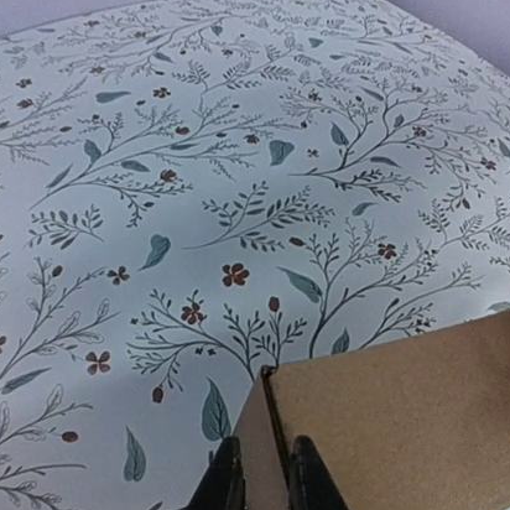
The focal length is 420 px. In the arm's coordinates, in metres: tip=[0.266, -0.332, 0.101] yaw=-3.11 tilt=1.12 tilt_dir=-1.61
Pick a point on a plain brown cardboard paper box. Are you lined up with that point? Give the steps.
Plain brown cardboard paper box: pixel (436, 431)
Where the gripper would land if lowered straight down: (264, 460)
Gap right in the image ≈ 0.046 m
Gap up in the image ≈ 0.006 m
Image right, in the arm's axes = (cos(yaw), sin(yaw)) = (cos(-3.11), sin(-3.11)) = (-1.000, -0.032)
Image up, in the arm's axes = (-sin(yaw), cos(yaw)) = (0.032, -1.000)
Move = gap right × image right + gap up × image up = 0.046 × (-1.000, -0.032) + 0.006 × (0.032, -1.000) = (-0.046, -0.007) m
New position = tip + move = (0.266, -0.332) + (-0.046, -0.007) = (0.220, -0.339) m
Length of the move = √((-0.046)² + (-0.007)²) = 0.047 m
Lined up (within 0.02 m)? 0.047 ≥ 0.02, so no
